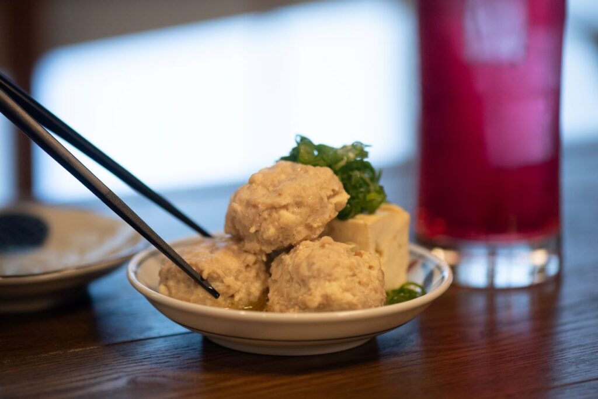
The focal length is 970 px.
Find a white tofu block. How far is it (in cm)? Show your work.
Pixel: (378, 239)
Edges: (333, 219), (408, 262)
Apparent size = √((408 - 333)² + (262 - 219)²) = 86 px
Real size ≈ 3.8 cm
Distance = focal length · real size / apparent size = 970 · 3.8 / 86 = 42.9 cm
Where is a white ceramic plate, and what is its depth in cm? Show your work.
Pixel: (289, 325)
Edges: (136, 289), (449, 284)
Apparent size = √((449 - 136)² + (289 - 284)²) = 313 px
Real size ≈ 11.8 cm
Distance = focal length · real size / apparent size = 970 · 11.8 / 313 = 36.6 cm
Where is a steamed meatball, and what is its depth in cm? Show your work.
Pixel: (284, 206)
Edges: (224, 229), (341, 183)
Apparent size = √((341 - 224)² + (229 - 183)²) = 126 px
Real size ≈ 5.0 cm
Distance = focal length · real size / apparent size = 970 · 5.0 / 126 = 38.5 cm
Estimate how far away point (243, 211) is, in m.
0.386
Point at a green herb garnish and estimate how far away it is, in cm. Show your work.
Pixel: (346, 173)
Edges: (297, 135), (383, 201)
Apparent size = √((383 - 297)² + (201 - 135)²) = 108 px
Real size ≈ 4.7 cm
Distance = focal length · real size / apparent size = 970 · 4.7 / 108 = 42.2 cm
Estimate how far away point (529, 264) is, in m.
0.495
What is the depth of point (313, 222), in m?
0.386
